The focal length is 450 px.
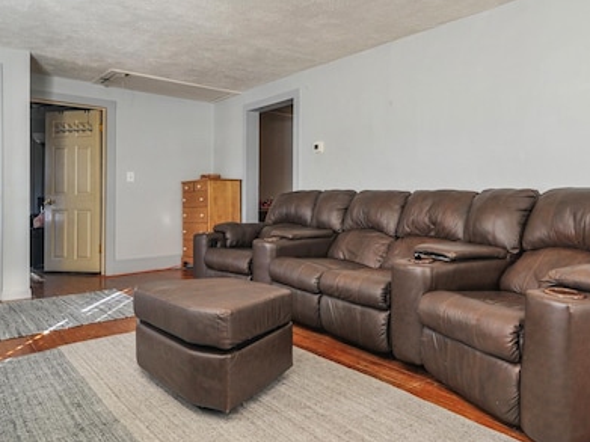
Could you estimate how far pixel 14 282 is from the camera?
4.65m

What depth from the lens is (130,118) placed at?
6039mm

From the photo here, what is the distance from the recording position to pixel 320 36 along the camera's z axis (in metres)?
3.81

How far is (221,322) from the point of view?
1.98 meters

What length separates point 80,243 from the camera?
6116 millimetres

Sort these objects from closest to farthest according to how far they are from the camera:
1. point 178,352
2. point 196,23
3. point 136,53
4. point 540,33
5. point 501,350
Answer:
1. point 501,350
2. point 178,352
3. point 540,33
4. point 196,23
5. point 136,53

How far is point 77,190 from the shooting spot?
6148 millimetres

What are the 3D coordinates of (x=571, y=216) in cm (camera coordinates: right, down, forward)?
(150, -2, 226)

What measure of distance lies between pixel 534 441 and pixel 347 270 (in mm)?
1465

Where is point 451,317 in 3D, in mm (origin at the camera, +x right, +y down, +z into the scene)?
(724, 440, 2014)

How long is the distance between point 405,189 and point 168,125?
3.84 m

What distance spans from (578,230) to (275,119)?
232 inches

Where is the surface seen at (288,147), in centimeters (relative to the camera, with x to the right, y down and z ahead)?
(-8, -131, 784)

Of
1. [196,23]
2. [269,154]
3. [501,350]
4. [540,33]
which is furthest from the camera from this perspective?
[269,154]

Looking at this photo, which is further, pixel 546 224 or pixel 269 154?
pixel 269 154

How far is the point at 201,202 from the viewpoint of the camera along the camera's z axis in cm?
598

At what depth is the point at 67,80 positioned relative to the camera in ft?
18.2

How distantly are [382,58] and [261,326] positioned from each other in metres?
2.88

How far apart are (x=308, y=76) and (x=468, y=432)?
402cm

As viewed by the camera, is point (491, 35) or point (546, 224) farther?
point (491, 35)

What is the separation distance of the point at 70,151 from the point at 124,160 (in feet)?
2.47

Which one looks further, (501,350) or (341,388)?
(341,388)

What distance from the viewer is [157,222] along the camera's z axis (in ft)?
20.9
